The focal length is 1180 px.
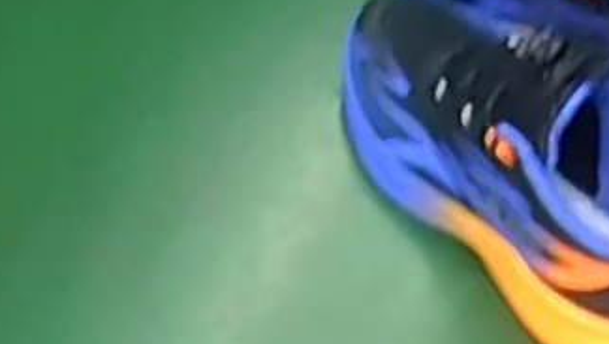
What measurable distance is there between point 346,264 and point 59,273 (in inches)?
5.94

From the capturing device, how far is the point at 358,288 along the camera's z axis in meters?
0.63

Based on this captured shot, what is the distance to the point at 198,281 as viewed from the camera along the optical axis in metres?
0.64

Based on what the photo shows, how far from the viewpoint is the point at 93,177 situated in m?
0.66

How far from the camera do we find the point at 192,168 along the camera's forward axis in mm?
665

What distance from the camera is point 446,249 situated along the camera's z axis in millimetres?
627

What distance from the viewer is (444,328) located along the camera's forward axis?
2.004ft

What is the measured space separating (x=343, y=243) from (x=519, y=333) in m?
0.11

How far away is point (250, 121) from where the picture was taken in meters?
0.67

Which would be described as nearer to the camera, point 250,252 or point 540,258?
point 540,258

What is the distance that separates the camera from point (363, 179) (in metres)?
0.65

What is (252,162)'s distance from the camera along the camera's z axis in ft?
2.18

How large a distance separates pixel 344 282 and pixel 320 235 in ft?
0.10

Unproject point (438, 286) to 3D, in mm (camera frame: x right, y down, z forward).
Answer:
(71, 60, 620)

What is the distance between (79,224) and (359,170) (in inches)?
6.03

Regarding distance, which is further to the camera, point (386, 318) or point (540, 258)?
point (386, 318)

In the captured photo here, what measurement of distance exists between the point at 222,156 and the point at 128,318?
10.3 centimetres

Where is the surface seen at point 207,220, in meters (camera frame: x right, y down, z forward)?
(-0.052, 0.027, 0.654)

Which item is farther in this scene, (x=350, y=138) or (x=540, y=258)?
(x=350, y=138)

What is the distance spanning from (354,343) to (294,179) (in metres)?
0.10

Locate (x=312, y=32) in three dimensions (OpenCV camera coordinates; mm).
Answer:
(5, -81, 686)
